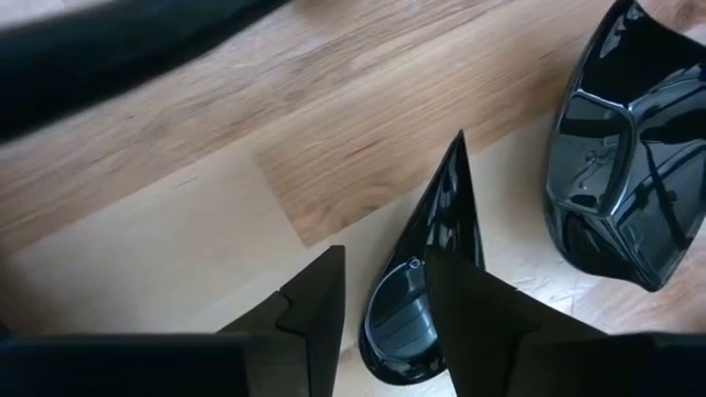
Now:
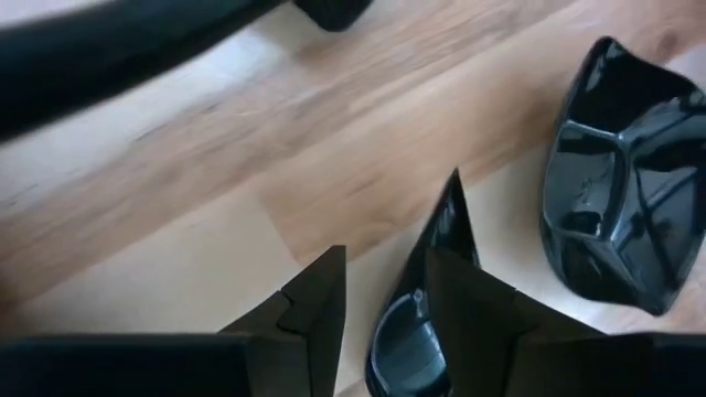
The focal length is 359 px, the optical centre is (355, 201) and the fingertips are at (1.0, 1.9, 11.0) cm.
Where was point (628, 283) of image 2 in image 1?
[625, 259]
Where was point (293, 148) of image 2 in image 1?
[292, 104]
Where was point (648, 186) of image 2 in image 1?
[657, 157]
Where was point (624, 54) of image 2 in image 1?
[645, 16]
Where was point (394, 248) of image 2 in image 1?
[392, 213]
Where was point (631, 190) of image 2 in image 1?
[637, 162]
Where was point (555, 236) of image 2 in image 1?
[556, 210]
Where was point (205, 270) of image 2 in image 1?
[198, 230]
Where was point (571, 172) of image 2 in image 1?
[577, 144]
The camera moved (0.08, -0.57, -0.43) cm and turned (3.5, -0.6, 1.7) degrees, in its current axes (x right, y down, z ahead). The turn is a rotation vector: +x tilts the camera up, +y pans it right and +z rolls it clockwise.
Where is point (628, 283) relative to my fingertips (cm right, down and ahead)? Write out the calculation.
Same point in image 1: (625, 259)
Lens distortion: small
Without the rotation = (625, 259) rotated by (-3.5, 0.6, -1.7) degrees = (636, 274)
Disparity in y = 274 - 283 = -9 px, too small to triangulate
Depth by eye ≈ 14.0 cm
Right of the camera ≈ 10.8 cm
Down from the camera ≈ 3.2 cm
From the fingertips = (right, down, depth) - fingertips = (10.8, 3.2, 14.0) - (1.0, 1.9, 11.0) = (9.8, 1.3, 3.0) cm
Between the fingers? no
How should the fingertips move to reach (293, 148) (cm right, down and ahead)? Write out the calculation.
Same point in image 1: (292, 104)
Lens distortion: small
Without the rotation = (292, 104) rotated by (-3.5, 0.6, -1.7) degrees = (294, 129)
Disparity in y = 129 - 148 = -19 px
Pixels from centre = 129 - 201 = -72 px
Depth = (focal length × move down - pixels from centre × move ahead) / disparity = (359 × (-0.57) - (-72) × (-0.43)) / (-19) = (-204.63 - 30.96) / (-19) = -235.59 / (-19) = 12.4 cm
Right of the camera = (x - centre x) × depth / focal length = (293 - 355) × 12.4 / 359 = -2.1 cm
Down from the camera = (y - centre y) × depth / focal length = (148 - 201) × 12.4 / 359 = -1.8 cm
From the fingertips = (right, down, depth) - fingertips = (-2.1, -1.8, 12.4) - (1.0, 1.9, 11.0) = (-3.1, -3.7, 1.4) cm
Between the fingers? no
